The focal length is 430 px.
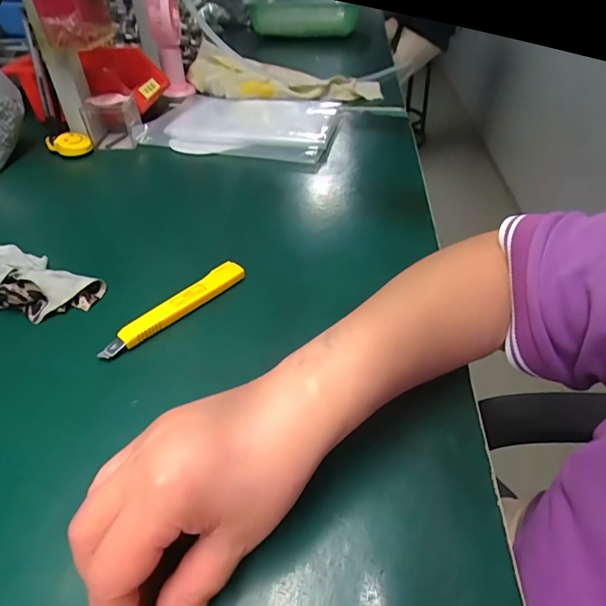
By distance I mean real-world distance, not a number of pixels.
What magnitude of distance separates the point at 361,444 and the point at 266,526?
85mm

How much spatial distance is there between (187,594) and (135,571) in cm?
3.4

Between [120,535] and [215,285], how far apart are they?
8.75 inches

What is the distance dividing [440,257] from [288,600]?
8.85 inches

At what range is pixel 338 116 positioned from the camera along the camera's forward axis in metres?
0.67

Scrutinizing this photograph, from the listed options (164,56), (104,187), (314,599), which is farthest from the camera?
(164,56)

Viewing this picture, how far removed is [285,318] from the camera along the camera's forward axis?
2.509 feet

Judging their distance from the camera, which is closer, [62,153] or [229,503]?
[229,503]

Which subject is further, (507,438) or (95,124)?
(95,124)

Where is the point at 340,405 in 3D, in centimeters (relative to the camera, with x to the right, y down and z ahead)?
(1.8, 4.9, 20.8)

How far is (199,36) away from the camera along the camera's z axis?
2.734 feet

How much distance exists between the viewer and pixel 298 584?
210 mm

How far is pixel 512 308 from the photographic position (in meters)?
0.28

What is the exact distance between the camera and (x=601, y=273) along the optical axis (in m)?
0.23

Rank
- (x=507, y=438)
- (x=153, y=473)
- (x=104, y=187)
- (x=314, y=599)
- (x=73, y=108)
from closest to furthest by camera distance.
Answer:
(x=153, y=473)
(x=314, y=599)
(x=507, y=438)
(x=73, y=108)
(x=104, y=187)

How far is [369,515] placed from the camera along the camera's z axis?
0.754 ft

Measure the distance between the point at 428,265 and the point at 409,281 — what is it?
0.02 meters

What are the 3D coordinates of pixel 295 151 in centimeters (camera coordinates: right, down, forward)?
(-1.0, -19.5, 55.4)

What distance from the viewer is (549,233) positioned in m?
0.27

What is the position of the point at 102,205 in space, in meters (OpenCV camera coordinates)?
(-0.300, -0.145, 0.643)

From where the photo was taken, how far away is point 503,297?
0.28 meters

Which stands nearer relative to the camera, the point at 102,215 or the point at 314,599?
the point at 314,599

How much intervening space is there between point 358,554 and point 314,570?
0.93 inches
